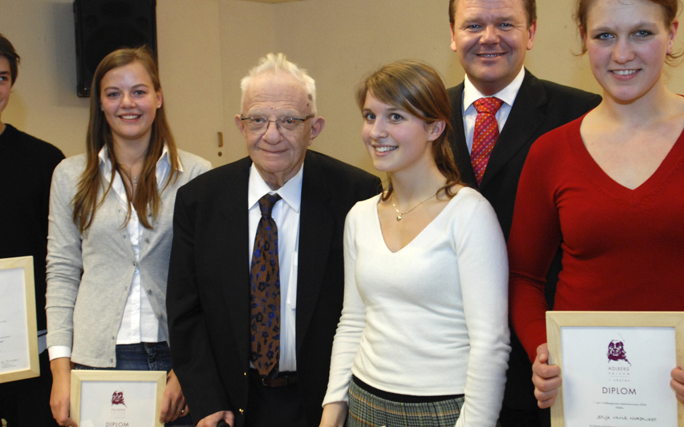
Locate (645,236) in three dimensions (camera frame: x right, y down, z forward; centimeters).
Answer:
(60, 5, 137)

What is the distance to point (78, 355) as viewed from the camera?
2.02 meters

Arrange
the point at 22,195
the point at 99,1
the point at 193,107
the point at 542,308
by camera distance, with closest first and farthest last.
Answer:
the point at 542,308
the point at 22,195
the point at 99,1
the point at 193,107

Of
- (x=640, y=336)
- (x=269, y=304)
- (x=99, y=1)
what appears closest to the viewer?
(x=640, y=336)

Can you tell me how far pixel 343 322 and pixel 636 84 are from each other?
89cm

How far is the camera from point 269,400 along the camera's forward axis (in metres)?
1.90

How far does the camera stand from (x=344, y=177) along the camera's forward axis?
6.64ft

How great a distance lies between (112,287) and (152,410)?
380 mm

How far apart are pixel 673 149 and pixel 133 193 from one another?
1.48 metres

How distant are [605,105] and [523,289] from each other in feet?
1.49

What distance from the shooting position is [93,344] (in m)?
2.00

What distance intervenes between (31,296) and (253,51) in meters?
3.93

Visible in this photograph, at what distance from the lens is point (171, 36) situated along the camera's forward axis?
5281mm

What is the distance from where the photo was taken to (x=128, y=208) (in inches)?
81.1

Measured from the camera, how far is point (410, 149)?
5.34 ft

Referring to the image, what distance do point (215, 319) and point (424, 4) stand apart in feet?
13.1

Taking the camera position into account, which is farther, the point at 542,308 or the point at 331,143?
the point at 331,143

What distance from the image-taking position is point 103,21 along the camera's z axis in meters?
4.57

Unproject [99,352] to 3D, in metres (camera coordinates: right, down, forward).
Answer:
(-0.72, 0.41, 2.00)

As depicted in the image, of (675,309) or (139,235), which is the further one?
(139,235)

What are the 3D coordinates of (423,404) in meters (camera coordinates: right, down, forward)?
(0.18, 0.43, 1.53)

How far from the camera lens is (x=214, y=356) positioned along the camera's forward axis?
6.37 ft
